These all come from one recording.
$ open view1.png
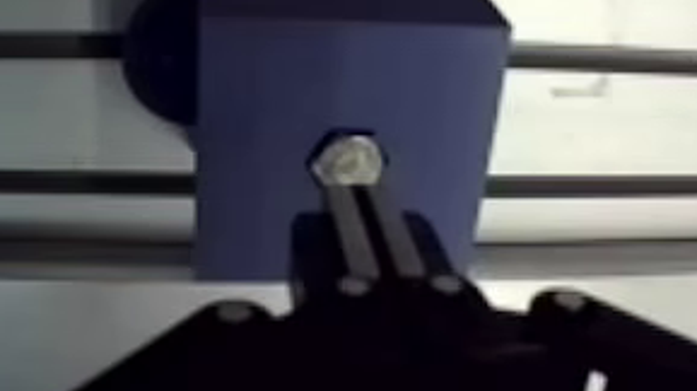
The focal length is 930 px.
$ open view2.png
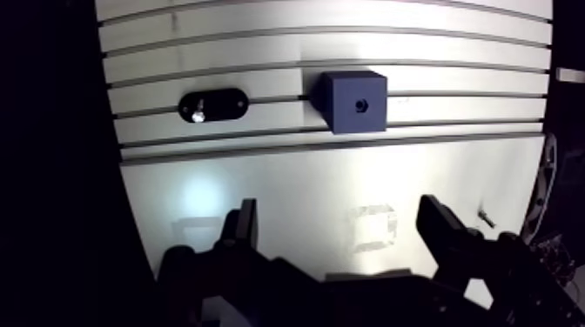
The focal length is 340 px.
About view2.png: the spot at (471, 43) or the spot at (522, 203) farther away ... the spot at (522, 203)
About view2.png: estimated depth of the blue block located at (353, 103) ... 419 millimeters
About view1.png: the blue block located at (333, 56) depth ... 214 millimeters
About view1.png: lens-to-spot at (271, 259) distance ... 241 millimeters
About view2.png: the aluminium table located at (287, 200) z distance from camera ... 538 millimeters
